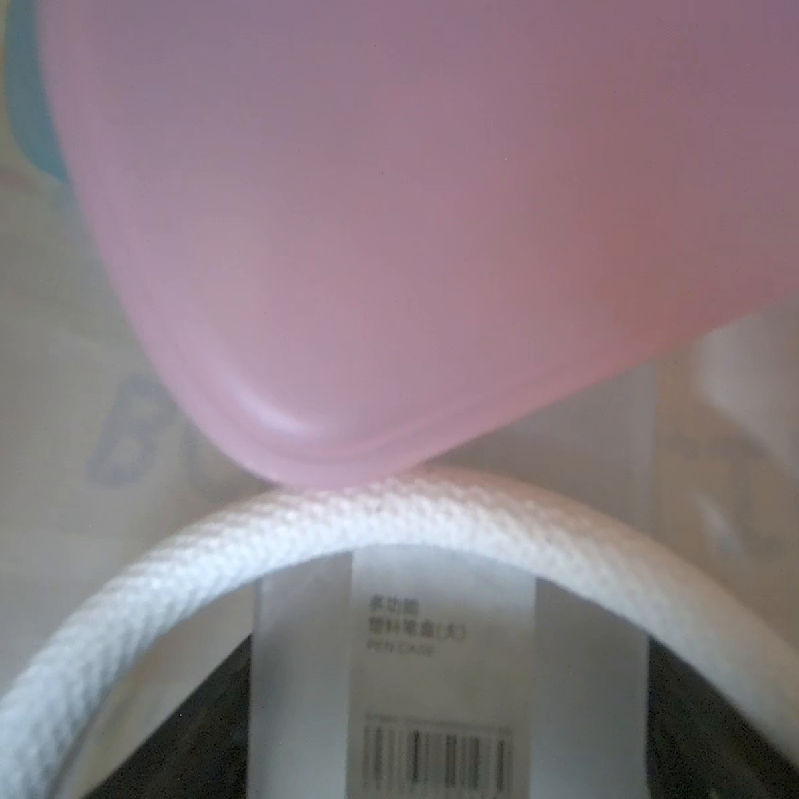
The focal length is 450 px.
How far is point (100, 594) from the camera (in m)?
0.078
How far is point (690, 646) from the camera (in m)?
0.068
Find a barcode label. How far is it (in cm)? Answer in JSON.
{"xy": [417, 761], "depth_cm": 7.0}
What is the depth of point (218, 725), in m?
0.072
